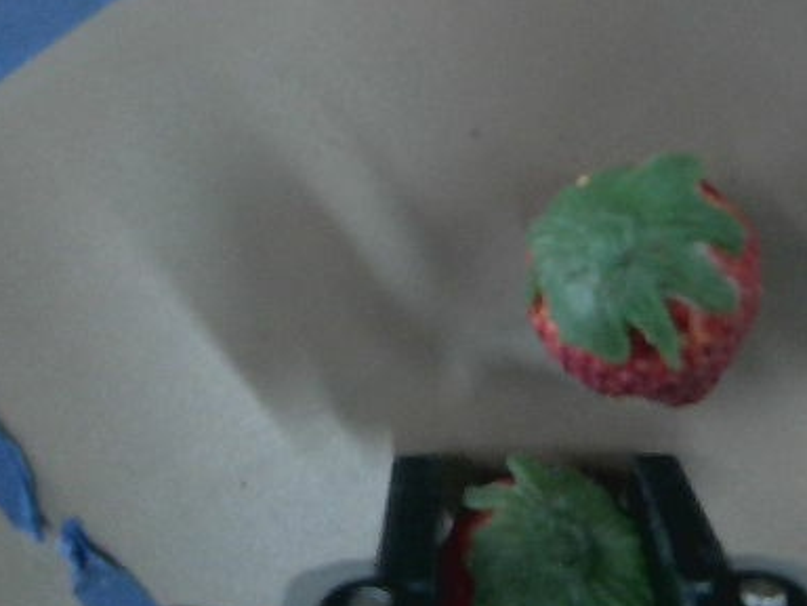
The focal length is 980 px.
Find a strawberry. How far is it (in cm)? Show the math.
Location: (648, 272)
Opposite edges: (645, 163), (645, 396)
Apparent span = 396 − 163 = 233 px
Physical span ≈ 3.0 cm
Depth = focal length × physical span / apparent span = 980 × 3.0 / 233 = 12.6 cm
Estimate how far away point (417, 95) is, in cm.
13.9
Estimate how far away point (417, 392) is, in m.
0.15
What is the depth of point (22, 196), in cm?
14.0
